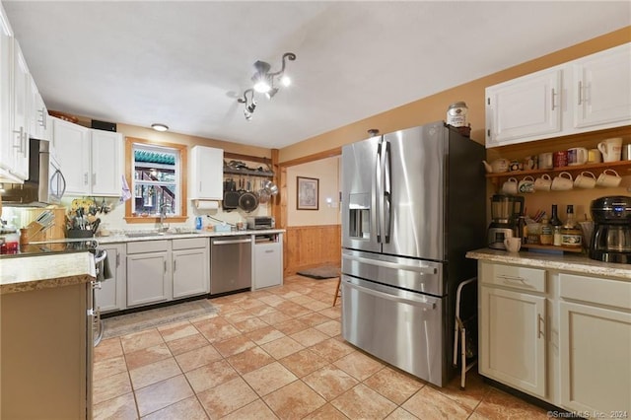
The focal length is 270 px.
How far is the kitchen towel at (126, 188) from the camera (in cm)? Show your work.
Edges: (124, 175), (123, 202)
Physical span: about 34.8 cm
Span in the image = sqrt((124 - 123)^2 + (202 - 175)^2) = 27 px
Depth = focal length * physical span / span in the image = 270 * 34.8 / 27 = 348.0 cm
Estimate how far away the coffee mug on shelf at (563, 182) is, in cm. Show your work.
Edges: (552, 181), (573, 181)
Physical span: about 15.2 cm
Span in the image = 573 - 552 = 21 px
Depth = focal length * physical span / span in the image = 270 * 15.2 / 21 = 195.4 cm
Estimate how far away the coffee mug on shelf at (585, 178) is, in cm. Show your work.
Edges: (574, 180), (596, 180)
Physical span: about 14.8 cm
Span in the image = 596 - 574 = 22 px
Depth = focal length * physical span / span in the image = 270 * 14.8 / 22 = 181.6 cm
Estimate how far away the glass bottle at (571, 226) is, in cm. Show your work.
Edges: (570, 204), (571, 247)
Physical span: about 28.9 cm
Span in the image = sqrt((571 - 570)^2 + (247 - 204)^2) = 43 px
Depth = focal length * physical span / span in the image = 270 * 28.9 / 43 = 181.5 cm
